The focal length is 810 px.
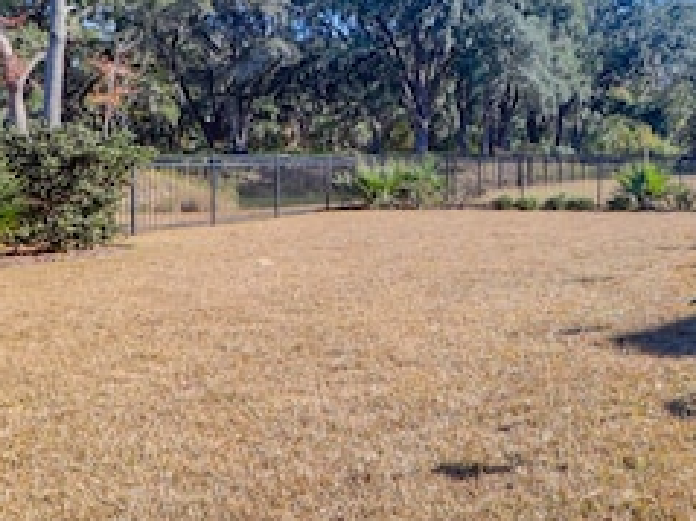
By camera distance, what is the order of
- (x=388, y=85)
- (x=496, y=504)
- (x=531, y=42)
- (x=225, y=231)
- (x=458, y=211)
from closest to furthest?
(x=496, y=504) < (x=225, y=231) < (x=458, y=211) < (x=531, y=42) < (x=388, y=85)

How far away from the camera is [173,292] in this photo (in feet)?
25.1

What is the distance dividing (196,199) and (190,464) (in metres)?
11.8

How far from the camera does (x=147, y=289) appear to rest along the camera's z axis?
25.9ft

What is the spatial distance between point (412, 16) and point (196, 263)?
18689 mm

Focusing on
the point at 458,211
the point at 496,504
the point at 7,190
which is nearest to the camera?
the point at 496,504

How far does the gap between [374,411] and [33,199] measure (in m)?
7.79

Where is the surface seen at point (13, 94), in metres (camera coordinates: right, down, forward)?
(-7.68, -4.20, 22.15)

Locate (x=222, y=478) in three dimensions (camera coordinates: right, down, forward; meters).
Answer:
(-0.39, 0.75, 3.29)

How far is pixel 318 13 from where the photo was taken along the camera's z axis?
28.7 metres

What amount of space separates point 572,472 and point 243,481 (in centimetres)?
117

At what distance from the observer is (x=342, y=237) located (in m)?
11.8

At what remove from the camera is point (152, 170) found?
14003 mm

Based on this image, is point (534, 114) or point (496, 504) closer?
point (496, 504)

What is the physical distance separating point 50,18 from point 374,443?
17644 millimetres

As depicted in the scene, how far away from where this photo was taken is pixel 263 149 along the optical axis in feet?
122

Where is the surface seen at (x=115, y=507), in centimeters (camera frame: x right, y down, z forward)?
(-70, 78, 315)

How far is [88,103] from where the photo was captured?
90.3 ft

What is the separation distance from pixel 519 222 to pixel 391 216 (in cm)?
273

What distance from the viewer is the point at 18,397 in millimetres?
4651

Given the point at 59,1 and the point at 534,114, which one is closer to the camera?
the point at 59,1

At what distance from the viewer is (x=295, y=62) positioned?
2954 centimetres
